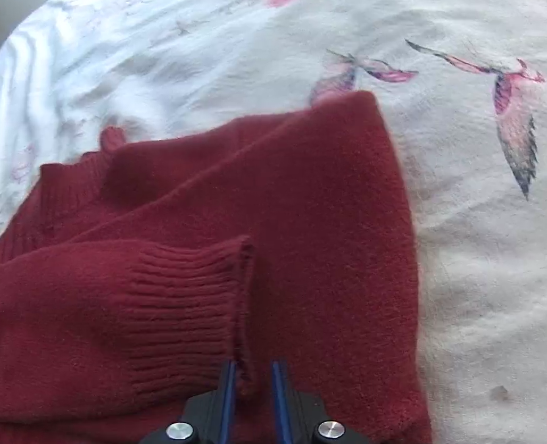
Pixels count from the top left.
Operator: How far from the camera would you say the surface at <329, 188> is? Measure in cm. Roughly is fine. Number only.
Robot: 15
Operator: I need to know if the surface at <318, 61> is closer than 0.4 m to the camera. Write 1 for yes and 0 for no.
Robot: 1
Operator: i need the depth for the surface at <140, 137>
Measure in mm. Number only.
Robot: 262
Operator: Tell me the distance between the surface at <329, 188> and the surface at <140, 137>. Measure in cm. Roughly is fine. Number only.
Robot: 19
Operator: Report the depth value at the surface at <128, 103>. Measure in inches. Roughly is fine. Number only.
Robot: 12
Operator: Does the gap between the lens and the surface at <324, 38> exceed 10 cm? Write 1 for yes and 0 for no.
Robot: 1
